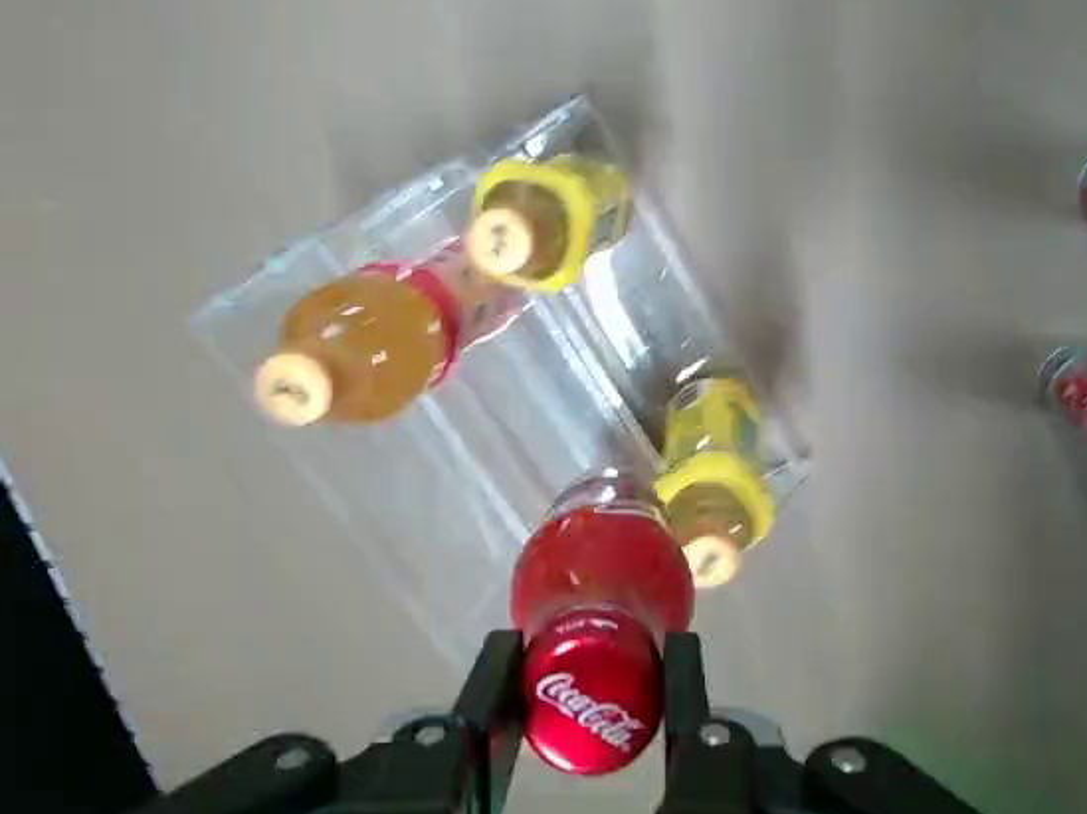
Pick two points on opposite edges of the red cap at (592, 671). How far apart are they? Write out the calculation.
True span ≈ 3.0 cm
Edge pixels: (592, 607), (592, 775)
Apparent span = 775 - 607 = 168 px
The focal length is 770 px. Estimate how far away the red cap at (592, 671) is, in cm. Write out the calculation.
Distance = focal length × true span / apparent span = 770 × 3.0 / 168 = 13.8 cm
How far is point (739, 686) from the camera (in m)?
0.670
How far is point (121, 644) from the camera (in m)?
0.745
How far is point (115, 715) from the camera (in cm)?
78.3
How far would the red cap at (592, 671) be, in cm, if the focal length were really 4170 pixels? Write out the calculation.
Distance = focal length × true span / apparent span = 4170 × 3.0 / 168 = 74.5 cm
